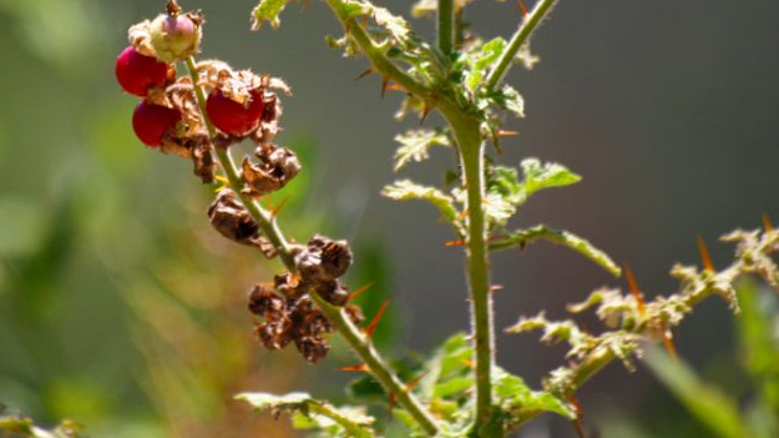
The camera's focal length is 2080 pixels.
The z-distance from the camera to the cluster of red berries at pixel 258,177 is 0.515 m.
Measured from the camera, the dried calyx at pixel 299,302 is 0.528 m away.
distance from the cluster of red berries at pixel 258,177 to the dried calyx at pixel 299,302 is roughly 0.037 m
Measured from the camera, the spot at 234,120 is 0.519 m away.
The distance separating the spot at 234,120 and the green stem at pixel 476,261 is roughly 0.072 m.
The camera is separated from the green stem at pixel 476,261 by 0.529 m.
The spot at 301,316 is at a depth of 0.528 m.
